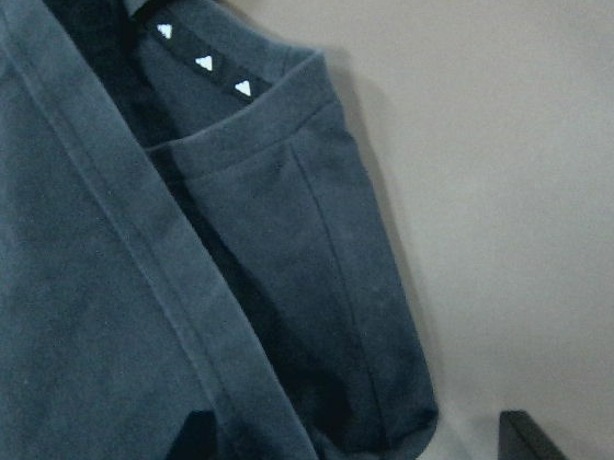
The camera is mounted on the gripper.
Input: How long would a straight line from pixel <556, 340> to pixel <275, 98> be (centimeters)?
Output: Approximately 11.2 cm
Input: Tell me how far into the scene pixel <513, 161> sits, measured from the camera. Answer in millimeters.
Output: Approximately 150 mm
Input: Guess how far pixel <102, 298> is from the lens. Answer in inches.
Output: Approximately 6.4 in
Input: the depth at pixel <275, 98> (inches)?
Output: Approximately 6.4 in
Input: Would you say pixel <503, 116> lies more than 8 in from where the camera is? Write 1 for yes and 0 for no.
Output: 0
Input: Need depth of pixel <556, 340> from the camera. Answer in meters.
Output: Approximately 0.145 m
